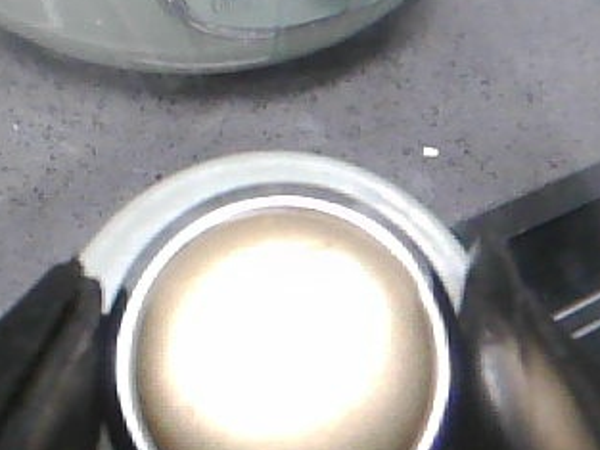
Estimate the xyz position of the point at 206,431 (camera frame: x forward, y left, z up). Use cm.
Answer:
(10.7, 1.0, -2.3)

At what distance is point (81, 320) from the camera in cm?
10.6

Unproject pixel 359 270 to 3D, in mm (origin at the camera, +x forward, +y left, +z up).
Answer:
(115, -7, -5)

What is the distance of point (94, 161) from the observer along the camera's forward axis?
0.357 m

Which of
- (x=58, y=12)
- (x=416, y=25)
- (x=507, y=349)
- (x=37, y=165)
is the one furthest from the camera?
(x=416, y=25)

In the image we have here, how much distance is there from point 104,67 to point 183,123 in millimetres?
43

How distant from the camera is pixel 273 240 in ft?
0.381

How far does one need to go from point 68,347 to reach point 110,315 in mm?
12

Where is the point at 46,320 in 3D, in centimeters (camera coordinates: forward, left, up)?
(10.2, 2.7, -1.0)

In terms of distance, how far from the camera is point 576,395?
92mm

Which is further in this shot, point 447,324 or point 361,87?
point 361,87

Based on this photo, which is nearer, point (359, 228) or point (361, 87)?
point (359, 228)

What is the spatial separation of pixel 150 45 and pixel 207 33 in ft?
0.077

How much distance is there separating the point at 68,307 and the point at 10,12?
25.9cm

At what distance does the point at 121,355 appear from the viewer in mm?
111

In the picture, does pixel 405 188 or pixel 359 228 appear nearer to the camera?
pixel 359 228

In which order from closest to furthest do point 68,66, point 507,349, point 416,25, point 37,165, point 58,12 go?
point 507,349, point 58,12, point 37,165, point 68,66, point 416,25

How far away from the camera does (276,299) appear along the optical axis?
113 mm

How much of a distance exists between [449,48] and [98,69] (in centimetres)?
14.9

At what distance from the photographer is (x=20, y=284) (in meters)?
0.327

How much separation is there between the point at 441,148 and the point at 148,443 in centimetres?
28.0

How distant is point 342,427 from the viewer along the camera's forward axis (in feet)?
0.354

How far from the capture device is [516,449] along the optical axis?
98mm
